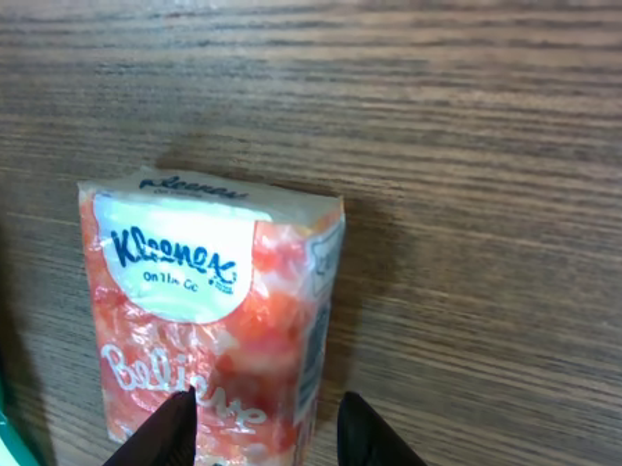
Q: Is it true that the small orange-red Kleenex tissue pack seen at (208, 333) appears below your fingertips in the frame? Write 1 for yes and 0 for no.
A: 0
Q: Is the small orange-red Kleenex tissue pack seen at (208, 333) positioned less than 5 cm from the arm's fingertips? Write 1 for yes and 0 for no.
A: 1
